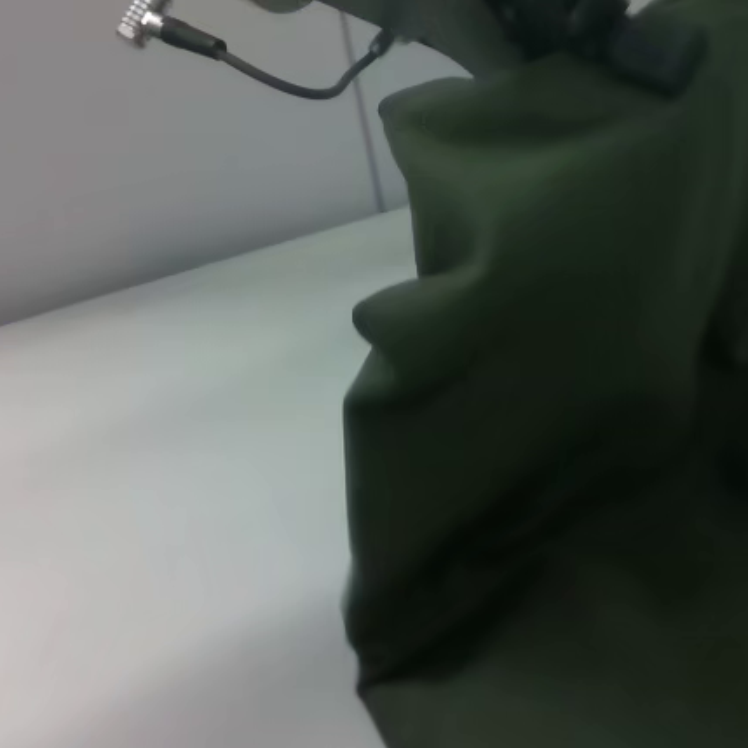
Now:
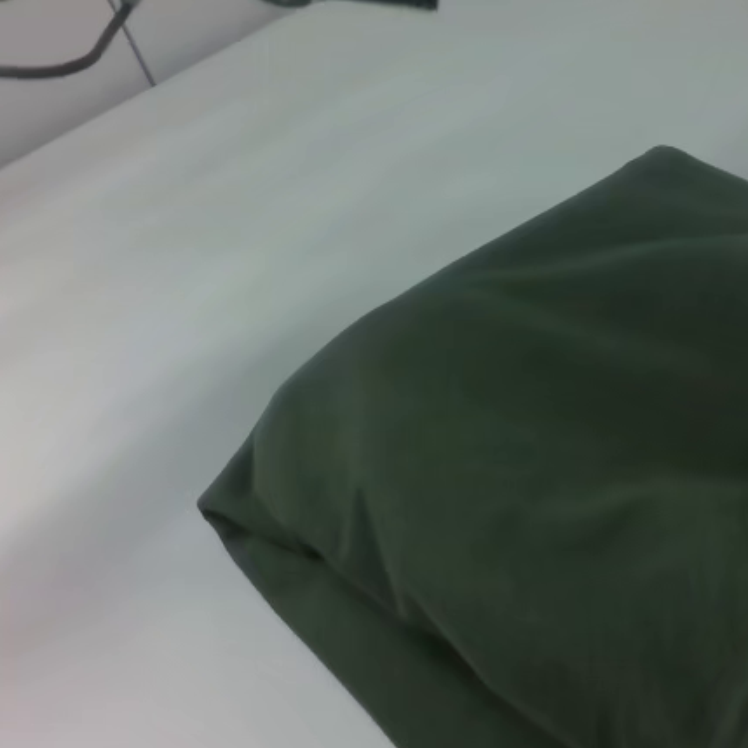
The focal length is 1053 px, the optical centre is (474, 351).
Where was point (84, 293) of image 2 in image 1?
[280, 408]
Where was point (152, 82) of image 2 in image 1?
[383, 209]
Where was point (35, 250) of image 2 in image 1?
[241, 350]
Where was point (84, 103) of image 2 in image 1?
[314, 215]
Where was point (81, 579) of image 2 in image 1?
[222, 732]
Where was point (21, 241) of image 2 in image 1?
[230, 338]
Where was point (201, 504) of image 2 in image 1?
[364, 686]
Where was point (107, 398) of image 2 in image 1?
[283, 529]
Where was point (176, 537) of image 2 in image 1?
[329, 714]
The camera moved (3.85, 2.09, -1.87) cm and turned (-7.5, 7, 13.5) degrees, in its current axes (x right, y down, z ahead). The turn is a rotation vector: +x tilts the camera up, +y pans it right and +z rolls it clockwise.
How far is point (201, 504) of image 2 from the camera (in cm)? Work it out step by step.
In image 1: (364, 686)
Lens distortion: small
Corrected for the turn = (364, 686) rotated by (7.5, -7, -13.5) degrees = (303, 575)
Shift in x = 303 − 201 = 102 px
Pixels from centre = 303 − 474 = -171 px
Depth = (focal length × move right − pixels from centre × move ahead) ÷ shift = (1053 × 3.85 − (-171) × (-1.87)) ÷ 102 = (4054.05 − 319.77) ÷ 102 = 3734.28 ÷ 102 = 36.6 cm
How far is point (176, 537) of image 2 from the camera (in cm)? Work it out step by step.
In image 1: (329, 714)
Lens distortion: small
Corrected for the turn = (329, 714) rotated by (7.5, -7, -13.5) degrees = (276, 610)
Shift in x = 276 − 176 = 100 px
Pixels from centre = 276 − 474 = -198 px
Depth = (focal length × move right − pixels from centre × move ahead) ÷ shift = (1053 × 3.85 − (-198) × (-1.87)) ÷ 100 = (4054.05 − 370.26) ÷ 100 = 3683.79 ÷ 100 = 36.8 cm
